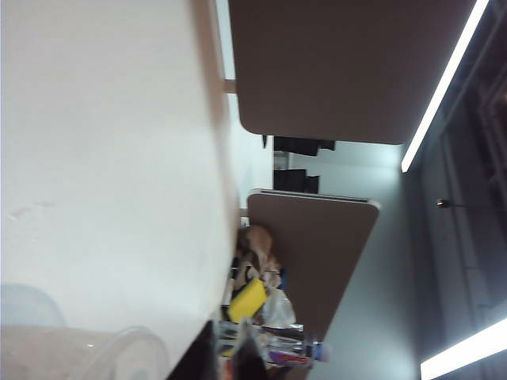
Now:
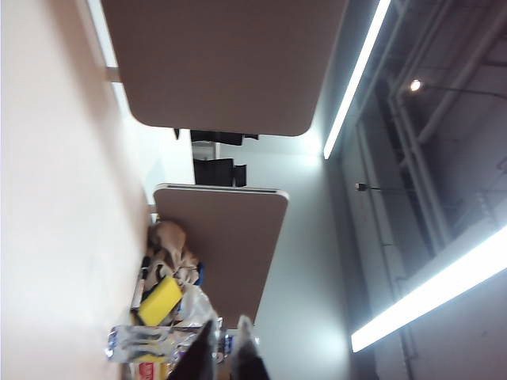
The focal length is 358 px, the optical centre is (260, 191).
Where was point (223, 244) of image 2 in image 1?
[306, 252]
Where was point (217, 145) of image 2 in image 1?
[290, 155]
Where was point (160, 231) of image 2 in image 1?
[249, 234]
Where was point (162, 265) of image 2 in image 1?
[250, 267]
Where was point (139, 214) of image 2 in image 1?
[233, 217]
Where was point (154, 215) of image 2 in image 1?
[245, 219]
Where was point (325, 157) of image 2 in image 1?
[404, 170]
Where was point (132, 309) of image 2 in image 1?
[223, 306]
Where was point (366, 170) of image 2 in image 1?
[450, 186]
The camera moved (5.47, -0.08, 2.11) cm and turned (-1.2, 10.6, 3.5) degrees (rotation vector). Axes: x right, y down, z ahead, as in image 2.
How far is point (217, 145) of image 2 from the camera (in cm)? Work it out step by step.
Same point in image 1: (290, 155)
Lens distortion: small
With the camera's turn undone = (290, 155) rotated by (1.2, -10.6, -3.5) degrees = (221, 148)
Shift in x = 221 − 217 = 4 px, too small to triangulate
Depth ≈ 556.0 cm
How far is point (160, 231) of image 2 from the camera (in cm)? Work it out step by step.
Same point in image 1: (249, 234)
Lens distortion: small
With the camera's turn undone = (249, 234) rotated by (1.2, -10.6, -3.5) degrees = (184, 230)
Shift in x = 184 − 160 = 24 px
Pixels from centre = 184 − 260 = -76 px
Depth = (focal length × move right − pixels from centre × move ahead) ÷ shift = (358 × 5.47 − (-76) × 2.11) ÷ 24 = (1958.26 − (-160.36)) ÷ 24 = 2118.62 ÷ 24 = 88.3 cm
